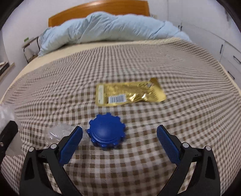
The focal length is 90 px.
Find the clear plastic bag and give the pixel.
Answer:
(5, 116)

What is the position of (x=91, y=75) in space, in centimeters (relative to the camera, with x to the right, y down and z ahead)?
(-7.4, -6.4, 22.9)

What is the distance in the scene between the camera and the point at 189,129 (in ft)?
0.381

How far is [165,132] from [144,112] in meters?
0.062

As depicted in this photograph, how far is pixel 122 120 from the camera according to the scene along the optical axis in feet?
0.462

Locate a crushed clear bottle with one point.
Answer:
(60, 132)

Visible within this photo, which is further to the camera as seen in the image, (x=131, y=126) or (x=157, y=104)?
(x=157, y=104)

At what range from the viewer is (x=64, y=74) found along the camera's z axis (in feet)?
0.848

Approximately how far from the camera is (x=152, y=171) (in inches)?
3.37

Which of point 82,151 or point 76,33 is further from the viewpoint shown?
point 76,33

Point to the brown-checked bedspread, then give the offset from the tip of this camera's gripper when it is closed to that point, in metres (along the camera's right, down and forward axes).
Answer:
(150, 63), offset (0.093, -0.147, 0.128)

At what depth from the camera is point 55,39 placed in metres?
0.530

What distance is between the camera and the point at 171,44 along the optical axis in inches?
16.13

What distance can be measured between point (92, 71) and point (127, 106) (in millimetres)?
154

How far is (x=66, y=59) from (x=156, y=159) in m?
0.478

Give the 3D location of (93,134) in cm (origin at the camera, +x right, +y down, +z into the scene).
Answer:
(-3.5, 4.5, 11.2)

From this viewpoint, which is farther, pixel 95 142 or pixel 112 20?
pixel 112 20

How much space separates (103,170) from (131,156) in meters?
0.040

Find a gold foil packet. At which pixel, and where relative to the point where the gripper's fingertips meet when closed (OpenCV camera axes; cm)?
(129, 92), offset (1.7, -5.2, 5.0)

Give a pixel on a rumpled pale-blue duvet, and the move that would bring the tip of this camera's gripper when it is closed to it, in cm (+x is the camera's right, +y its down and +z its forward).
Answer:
(105, 27), offset (-8.6, -45.8, 28.4)

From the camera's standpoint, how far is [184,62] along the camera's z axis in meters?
0.272

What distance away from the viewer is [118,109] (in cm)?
15.4
